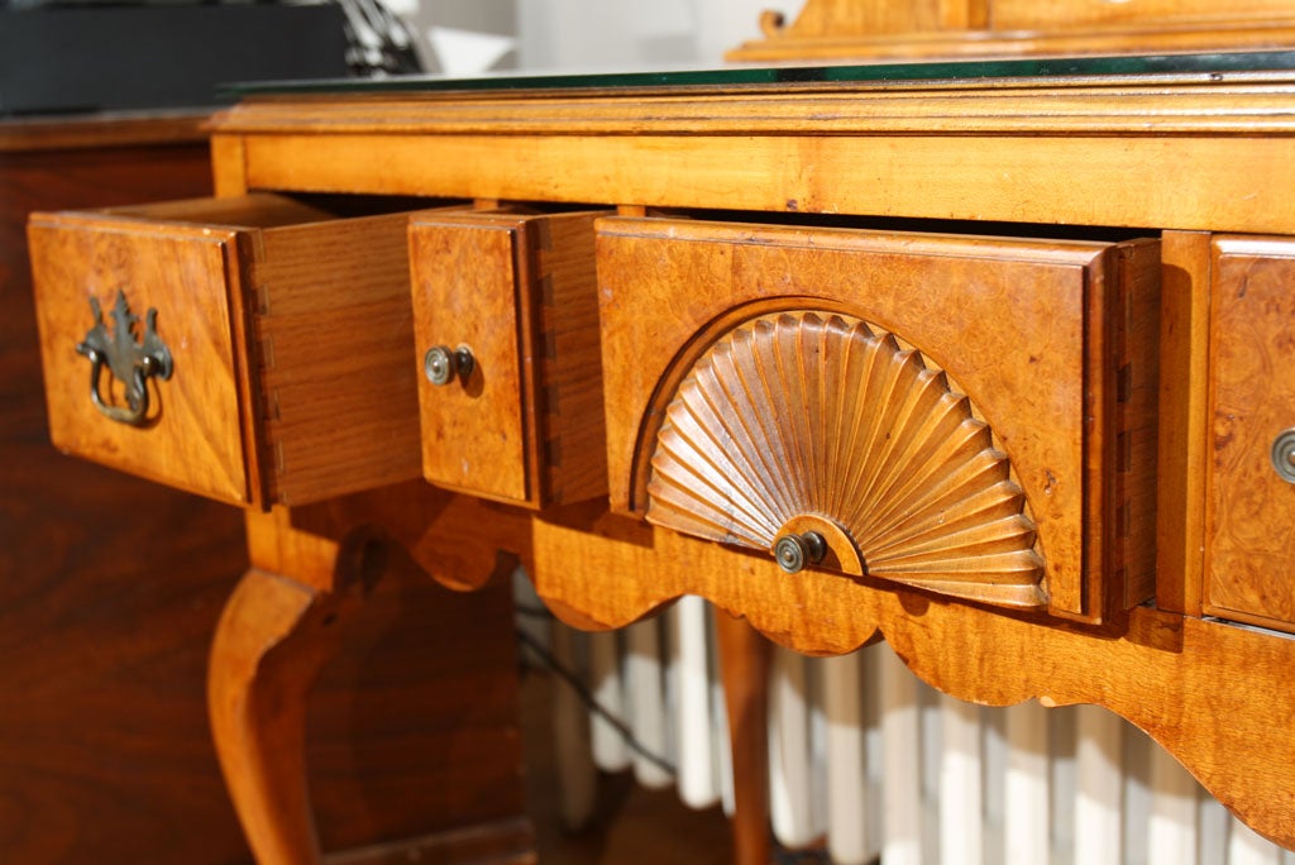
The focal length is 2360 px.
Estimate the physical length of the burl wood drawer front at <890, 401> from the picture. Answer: Around 0.8 ft
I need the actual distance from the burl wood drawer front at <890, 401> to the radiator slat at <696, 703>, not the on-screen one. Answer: Around 3.0 ft
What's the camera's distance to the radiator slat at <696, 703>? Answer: Around 6.4 ft
